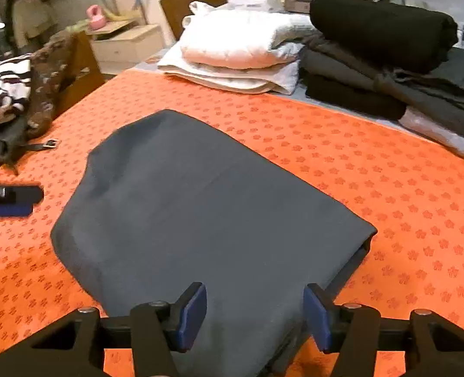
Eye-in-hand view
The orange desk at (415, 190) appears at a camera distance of 33 centimeters.
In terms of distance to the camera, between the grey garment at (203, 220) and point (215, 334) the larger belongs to the grey garment at (203, 220).
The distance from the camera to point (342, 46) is 43 centimeters.
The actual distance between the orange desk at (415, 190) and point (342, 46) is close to 24 centimeters.
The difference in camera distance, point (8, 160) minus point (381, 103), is 9 centimeters.
